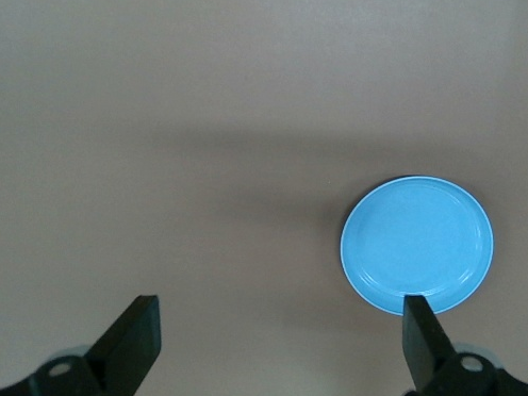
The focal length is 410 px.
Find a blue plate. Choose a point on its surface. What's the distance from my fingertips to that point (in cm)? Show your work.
Where the fingertips would meet: pixel (282, 304), depth ≈ 16.4 cm
Blue plate: pixel (417, 234), depth ≈ 55.1 cm
Forward = object depth − fingertip depth = 55.1 − 16.4 = 38.7 cm
Right of the fingertips ≈ 15.6 cm
Down from the fingertips ≈ 5.3 cm
Straight-line distance = √(forward² + right² + down²) = √(38.7² + 15.6² + 5.3²) = 42.1 cm
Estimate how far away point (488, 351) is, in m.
0.586
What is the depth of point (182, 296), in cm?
59.6
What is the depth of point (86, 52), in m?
0.530
